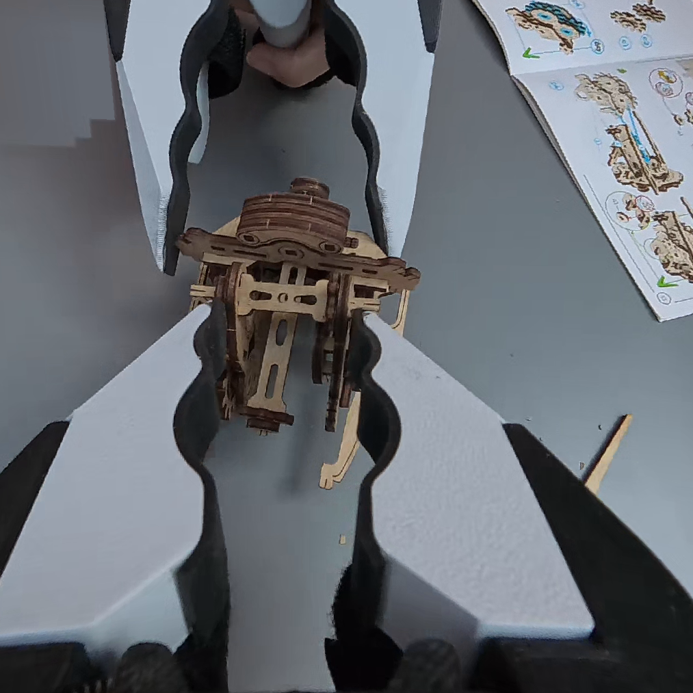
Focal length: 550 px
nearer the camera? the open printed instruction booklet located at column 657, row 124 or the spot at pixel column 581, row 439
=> The nearer one is the spot at pixel column 581, row 439.
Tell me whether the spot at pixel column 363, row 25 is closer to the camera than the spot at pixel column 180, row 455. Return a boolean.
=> False
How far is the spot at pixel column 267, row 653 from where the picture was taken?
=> Approximately 16.9 cm.
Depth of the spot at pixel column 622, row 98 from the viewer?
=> Its depth is about 31.5 cm.
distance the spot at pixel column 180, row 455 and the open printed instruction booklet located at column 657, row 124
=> Straight line: 32.6 cm.
